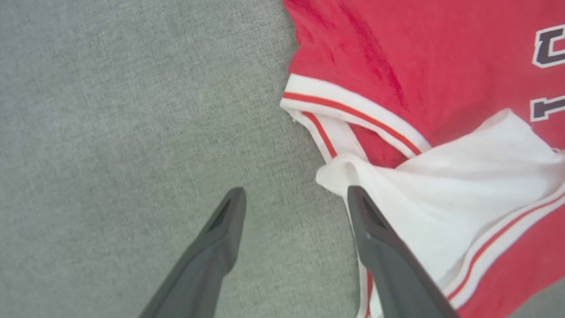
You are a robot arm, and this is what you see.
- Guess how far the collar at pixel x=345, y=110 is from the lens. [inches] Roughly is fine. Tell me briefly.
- Around 6 inches.
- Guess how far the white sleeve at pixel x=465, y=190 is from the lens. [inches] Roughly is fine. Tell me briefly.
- Around 6 inches.
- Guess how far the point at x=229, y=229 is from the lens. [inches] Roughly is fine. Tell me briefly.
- Around 3 inches.
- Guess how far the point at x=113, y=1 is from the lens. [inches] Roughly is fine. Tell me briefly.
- Around 7 inches.
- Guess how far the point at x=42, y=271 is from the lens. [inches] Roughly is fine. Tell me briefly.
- Around 7 inches.
